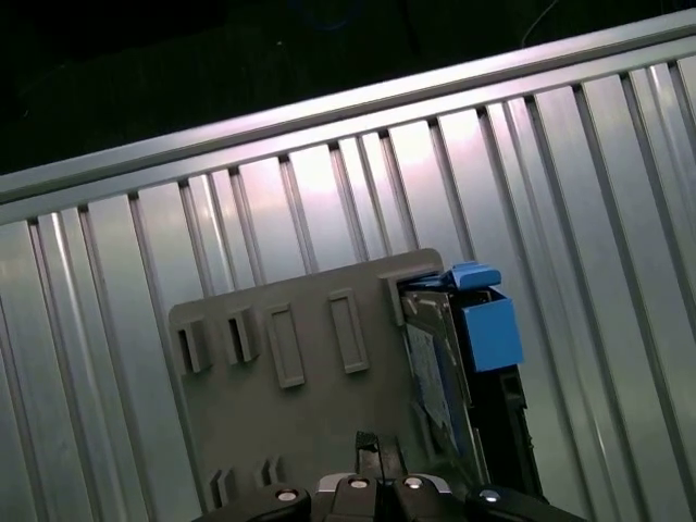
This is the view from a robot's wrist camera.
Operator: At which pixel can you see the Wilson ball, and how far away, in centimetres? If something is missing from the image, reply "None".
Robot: None
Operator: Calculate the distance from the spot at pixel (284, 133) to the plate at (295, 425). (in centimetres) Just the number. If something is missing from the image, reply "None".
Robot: 22.1
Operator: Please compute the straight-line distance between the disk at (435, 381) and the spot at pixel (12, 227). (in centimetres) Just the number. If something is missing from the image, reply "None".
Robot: 32.9
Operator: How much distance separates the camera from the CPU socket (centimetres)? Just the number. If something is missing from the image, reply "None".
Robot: None
